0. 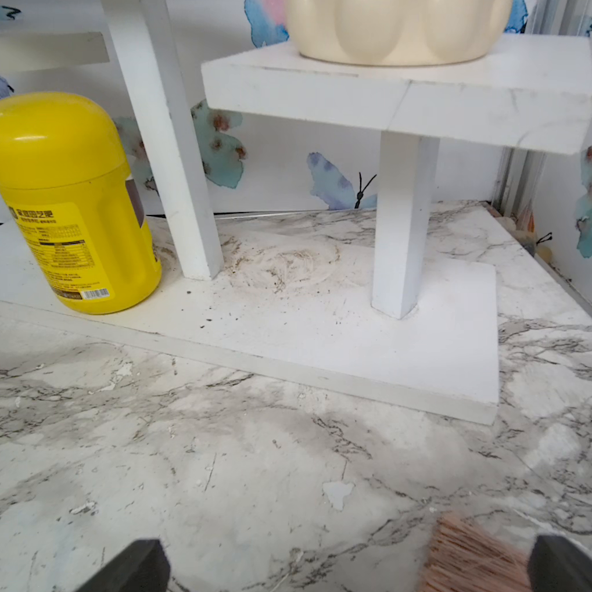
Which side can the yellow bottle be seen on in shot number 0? Left.
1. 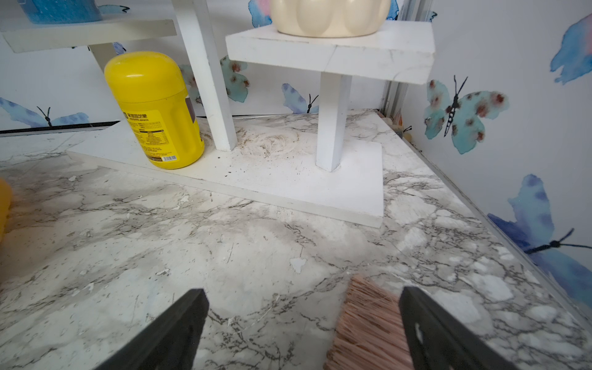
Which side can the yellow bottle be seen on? Left.
